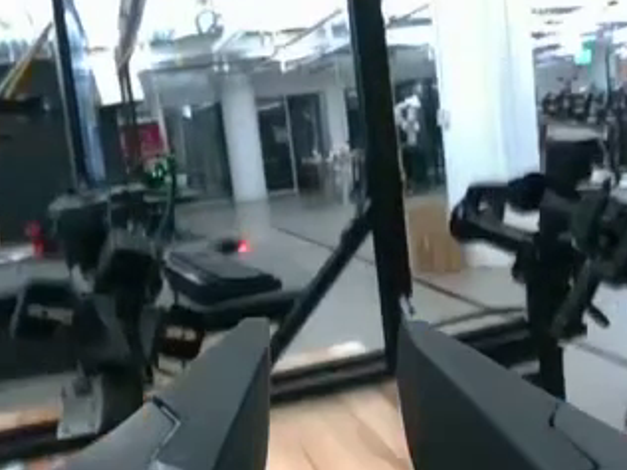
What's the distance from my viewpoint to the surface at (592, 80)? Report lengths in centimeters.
496.6 cm, roughly.
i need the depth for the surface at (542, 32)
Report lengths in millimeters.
4921 mm from the camera.
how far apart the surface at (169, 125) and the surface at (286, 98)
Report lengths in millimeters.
That's roughly 905 mm.
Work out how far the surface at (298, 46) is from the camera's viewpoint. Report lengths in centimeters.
About 478.9 cm from the camera.
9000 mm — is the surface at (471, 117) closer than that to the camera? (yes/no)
Yes.
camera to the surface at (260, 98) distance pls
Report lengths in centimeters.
The surface at (260, 98) sits about 481.8 cm away.
